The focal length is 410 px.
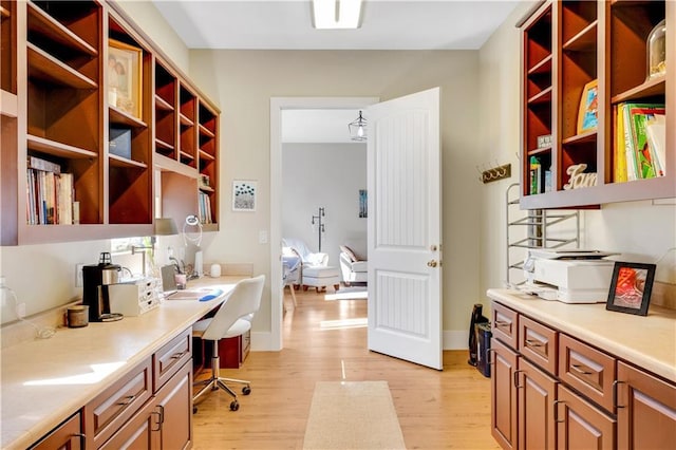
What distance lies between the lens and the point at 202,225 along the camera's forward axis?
346cm

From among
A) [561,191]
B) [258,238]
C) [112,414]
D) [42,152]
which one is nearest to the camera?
[112,414]

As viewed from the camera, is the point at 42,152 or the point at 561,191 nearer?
the point at 42,152

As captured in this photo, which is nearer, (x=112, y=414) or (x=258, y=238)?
(x=112, y=414)

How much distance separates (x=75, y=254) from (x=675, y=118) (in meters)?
2.66

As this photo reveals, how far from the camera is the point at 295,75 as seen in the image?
13.0 feet

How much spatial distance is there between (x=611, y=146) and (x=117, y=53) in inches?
93.1

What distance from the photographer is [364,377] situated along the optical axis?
3256mm

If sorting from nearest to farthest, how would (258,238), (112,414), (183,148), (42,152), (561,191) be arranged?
(112,414) < (42,152) < (561,191) < (183,148) < (258,238)

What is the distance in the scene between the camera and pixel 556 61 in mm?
2092

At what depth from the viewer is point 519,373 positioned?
6.42ft

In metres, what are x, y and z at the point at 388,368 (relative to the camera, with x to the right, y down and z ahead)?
(0.43, 1.23, 3.47)

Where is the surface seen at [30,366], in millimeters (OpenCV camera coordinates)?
(-1033, 473, 1359)

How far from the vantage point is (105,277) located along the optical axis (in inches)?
80.4

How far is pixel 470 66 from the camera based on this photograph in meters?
3.95

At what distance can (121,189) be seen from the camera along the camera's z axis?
89.4 inches

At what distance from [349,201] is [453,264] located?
15.2ft

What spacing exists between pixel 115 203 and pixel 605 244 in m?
2.70

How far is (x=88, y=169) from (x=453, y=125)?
3186mm

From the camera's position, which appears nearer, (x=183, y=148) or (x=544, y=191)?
(x=544, y=191)

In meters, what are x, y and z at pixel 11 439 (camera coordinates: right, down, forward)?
(-0.73, 0.48, 0.91)

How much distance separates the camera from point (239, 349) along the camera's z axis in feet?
11.5

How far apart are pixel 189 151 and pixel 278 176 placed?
964 mm
